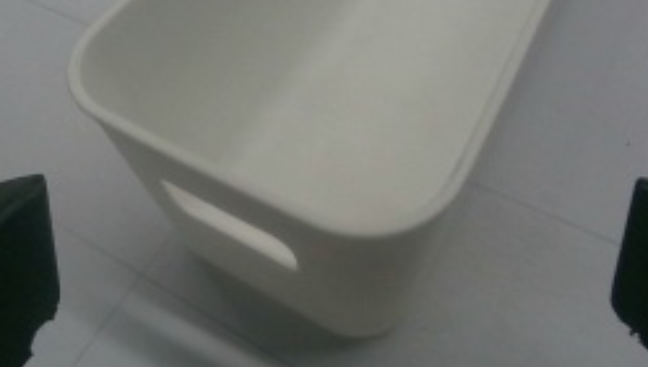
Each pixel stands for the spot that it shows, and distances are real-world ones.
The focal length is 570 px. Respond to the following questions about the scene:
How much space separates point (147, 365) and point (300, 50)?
145 mm

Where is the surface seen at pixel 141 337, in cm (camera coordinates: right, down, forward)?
(-6.4, 5.4, 19.6)

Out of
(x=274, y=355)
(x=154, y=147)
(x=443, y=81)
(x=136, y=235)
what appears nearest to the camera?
(x=154, y=147)

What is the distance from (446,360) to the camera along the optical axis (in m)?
0.189

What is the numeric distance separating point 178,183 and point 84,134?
0.427 ft

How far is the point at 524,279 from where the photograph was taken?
20.3 cm

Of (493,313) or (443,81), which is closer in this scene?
(493,313)

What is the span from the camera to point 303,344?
0.193 m

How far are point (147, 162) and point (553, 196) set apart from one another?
0.153 metres

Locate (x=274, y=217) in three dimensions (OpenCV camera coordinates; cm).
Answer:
(-1.0, 0.7, 11.6)

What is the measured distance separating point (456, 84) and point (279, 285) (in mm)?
124

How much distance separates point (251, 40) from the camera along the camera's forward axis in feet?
0.701

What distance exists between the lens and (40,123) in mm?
246

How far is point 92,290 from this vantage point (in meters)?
0.205

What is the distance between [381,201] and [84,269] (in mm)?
115

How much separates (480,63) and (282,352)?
0.149 metres

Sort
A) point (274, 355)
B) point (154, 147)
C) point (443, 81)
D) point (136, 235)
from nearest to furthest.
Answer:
point (154, 147) → point (274, 355) → point (136, 235) → point (443, 81)

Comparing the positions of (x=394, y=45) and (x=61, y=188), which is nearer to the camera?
(x=61, y=188)

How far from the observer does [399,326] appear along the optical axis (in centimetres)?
19.6

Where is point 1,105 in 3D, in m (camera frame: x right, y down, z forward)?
(-0.151, -0.036, 0.252)

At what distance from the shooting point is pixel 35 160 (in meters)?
0.235

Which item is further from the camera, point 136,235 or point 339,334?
point 136,235

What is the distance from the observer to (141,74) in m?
0.165
